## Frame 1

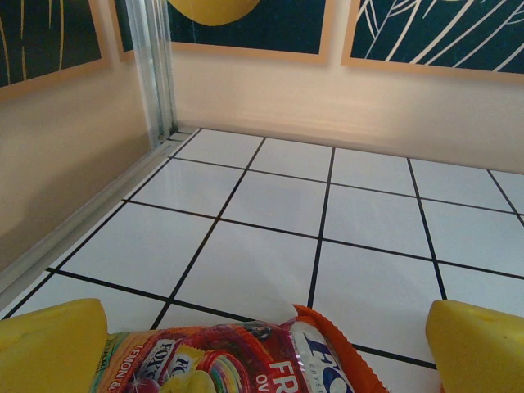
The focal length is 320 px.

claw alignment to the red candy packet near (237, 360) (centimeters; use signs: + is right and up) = [-1.3, -6.8]
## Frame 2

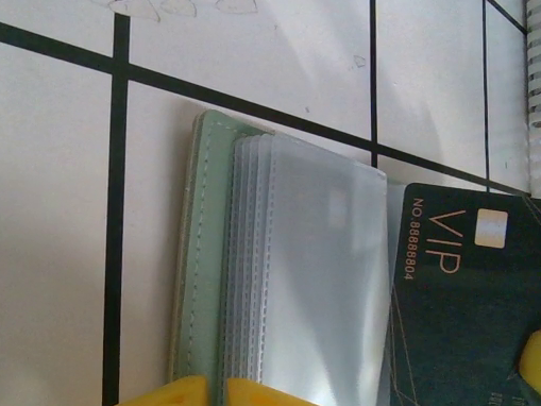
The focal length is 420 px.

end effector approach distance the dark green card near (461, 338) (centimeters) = 3.5
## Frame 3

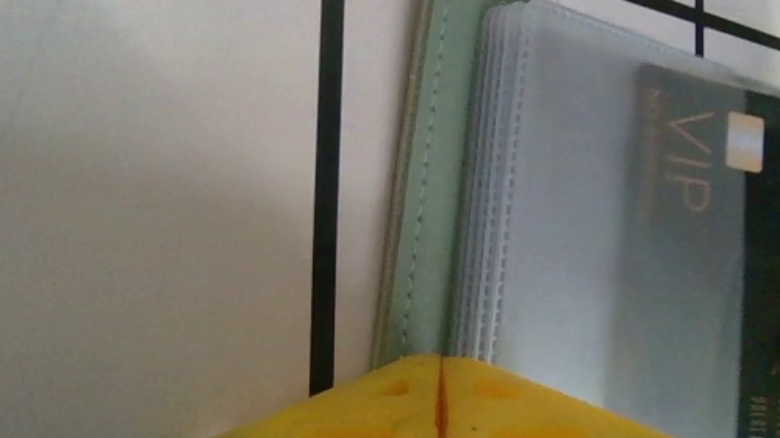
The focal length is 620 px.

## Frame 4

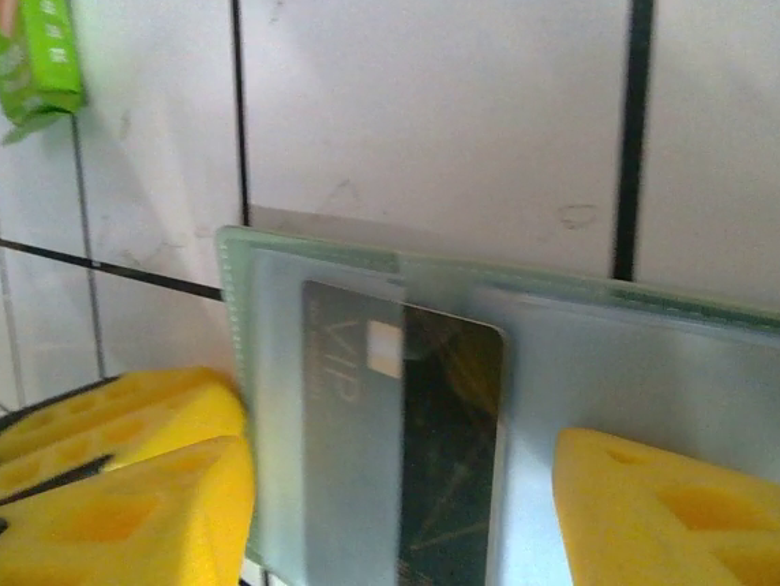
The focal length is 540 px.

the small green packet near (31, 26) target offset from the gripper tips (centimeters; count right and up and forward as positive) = [-12.4, 6.4, 13.0]
